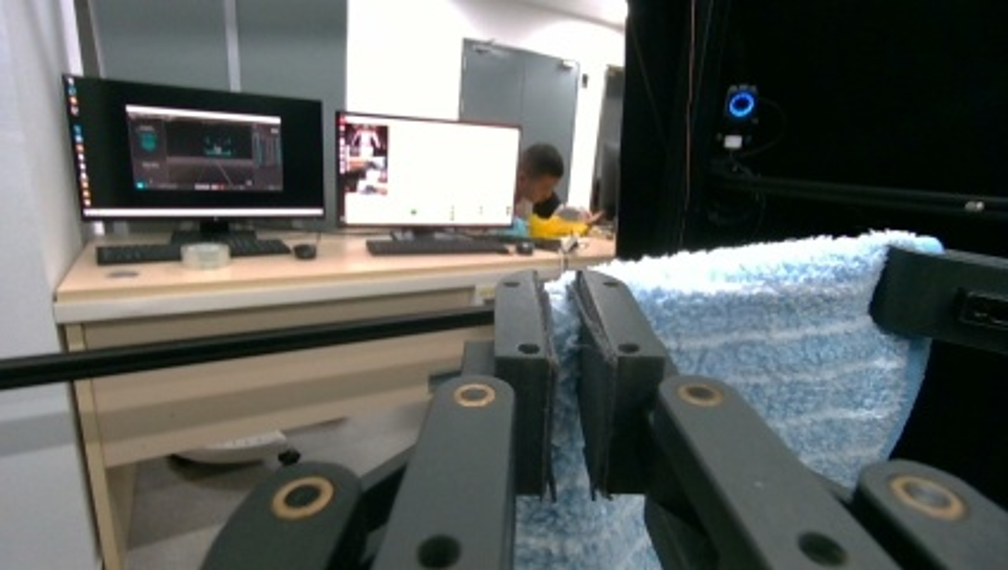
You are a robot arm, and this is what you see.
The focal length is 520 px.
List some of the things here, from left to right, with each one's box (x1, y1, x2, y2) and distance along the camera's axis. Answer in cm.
- black computer monitor: [62, 76, 326, 233]; 142.0 cm
- black keyboard: [95, 238, 290, 266]; 120.0 cm
- tape roll: [181, 242, 231, 268]; 119.9 cm
- black computer monitor: [335, 112, 521, 230]; 163.0 cm
- black keyboard: [366, 240, 509, 256]; 152.7 cm
- yellow object: [528, 214, 590, 238]; 196.5 cm

